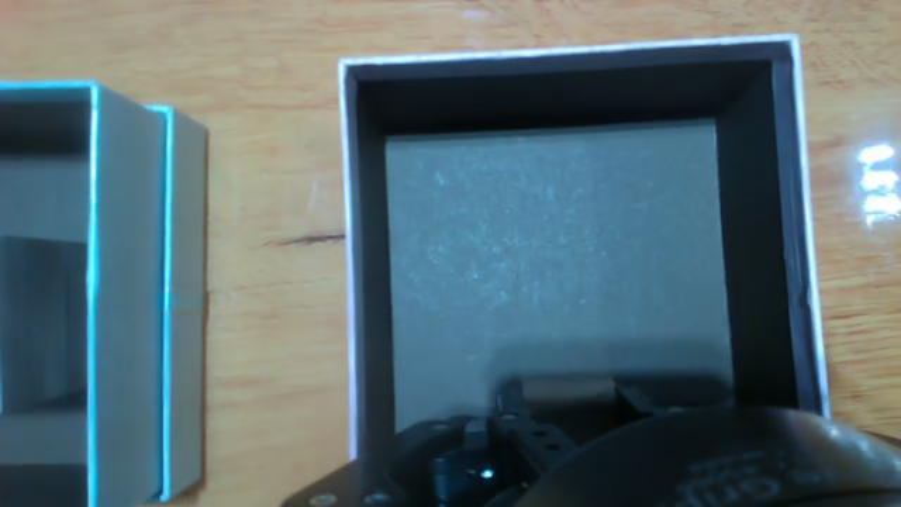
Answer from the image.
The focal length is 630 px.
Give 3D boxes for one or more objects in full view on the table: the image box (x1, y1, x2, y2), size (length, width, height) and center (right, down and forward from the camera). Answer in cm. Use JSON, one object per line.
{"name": "open black box", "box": [339, 35, 829, 455], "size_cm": [14.5, 12.7, 7.8], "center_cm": [4.1, 0.0, 23.8]}

